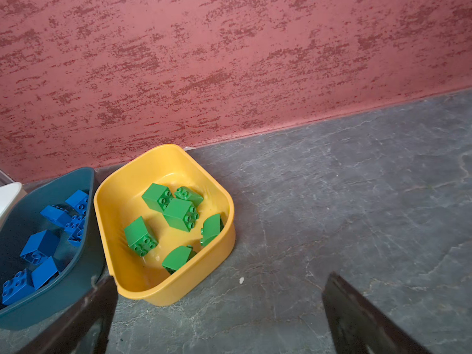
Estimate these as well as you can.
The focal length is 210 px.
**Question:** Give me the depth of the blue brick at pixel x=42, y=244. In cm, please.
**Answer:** 35.9

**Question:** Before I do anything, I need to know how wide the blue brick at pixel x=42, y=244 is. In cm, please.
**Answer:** 4.8

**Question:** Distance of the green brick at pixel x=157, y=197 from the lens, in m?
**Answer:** 0.354

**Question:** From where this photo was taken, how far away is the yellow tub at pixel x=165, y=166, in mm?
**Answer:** 425

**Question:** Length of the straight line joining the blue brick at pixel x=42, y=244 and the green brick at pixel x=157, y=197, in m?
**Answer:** 0.211

